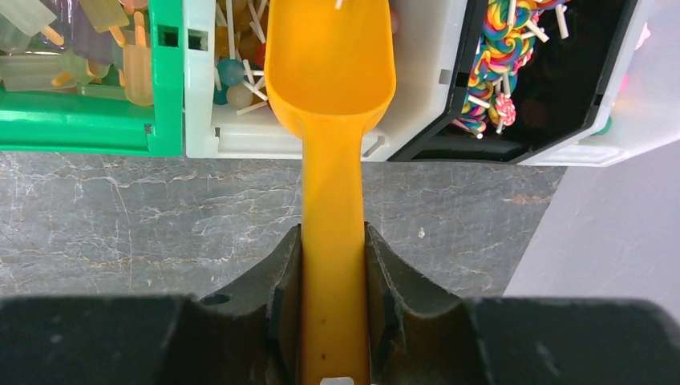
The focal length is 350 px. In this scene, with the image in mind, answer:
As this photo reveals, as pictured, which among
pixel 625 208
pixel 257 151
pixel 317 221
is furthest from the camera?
pixel 625 208

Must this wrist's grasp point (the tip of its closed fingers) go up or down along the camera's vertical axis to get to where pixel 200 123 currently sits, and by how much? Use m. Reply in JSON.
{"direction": "up", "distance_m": 0.048}

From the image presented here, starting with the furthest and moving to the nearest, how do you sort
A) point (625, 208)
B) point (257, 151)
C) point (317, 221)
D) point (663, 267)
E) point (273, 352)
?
point (625, 208) → point (663, 267) → point (257, 151) → point (317, 221) → point (273, 352)

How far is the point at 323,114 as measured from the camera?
0.139 meters

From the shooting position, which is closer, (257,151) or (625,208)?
(257,151)

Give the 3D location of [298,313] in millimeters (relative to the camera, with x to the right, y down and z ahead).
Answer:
(-12, 36, 104)

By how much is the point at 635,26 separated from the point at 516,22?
6.6 cm

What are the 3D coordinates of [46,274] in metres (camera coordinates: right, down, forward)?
(-0.172, 0.048, 0.203)

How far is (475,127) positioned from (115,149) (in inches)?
8.45

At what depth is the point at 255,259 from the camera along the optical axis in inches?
9.91

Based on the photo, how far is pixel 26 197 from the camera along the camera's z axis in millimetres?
186

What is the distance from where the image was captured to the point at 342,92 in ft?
0.513

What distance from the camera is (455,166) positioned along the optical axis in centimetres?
29.3

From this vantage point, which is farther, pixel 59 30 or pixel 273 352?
pixel 59 30

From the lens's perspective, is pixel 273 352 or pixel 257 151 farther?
pixel 257 151

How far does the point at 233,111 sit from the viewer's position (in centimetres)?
18.0

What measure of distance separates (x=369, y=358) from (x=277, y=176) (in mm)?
149

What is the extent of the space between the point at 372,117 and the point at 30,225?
19.7cm

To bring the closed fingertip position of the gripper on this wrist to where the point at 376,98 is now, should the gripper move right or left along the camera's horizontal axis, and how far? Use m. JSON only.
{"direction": "right", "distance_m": 0.018}

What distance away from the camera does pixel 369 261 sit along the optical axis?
0.359 feet

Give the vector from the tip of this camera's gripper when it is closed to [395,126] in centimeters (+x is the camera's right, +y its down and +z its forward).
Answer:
(3.4, -5.5, 4.8)

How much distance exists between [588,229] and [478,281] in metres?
0.130

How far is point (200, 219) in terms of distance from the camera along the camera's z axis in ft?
0.741

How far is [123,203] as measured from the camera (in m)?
0.205

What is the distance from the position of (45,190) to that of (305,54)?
0.160 metres

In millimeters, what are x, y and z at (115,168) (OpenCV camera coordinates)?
(-127, -15, 197)

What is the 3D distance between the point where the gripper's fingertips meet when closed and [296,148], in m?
0.066
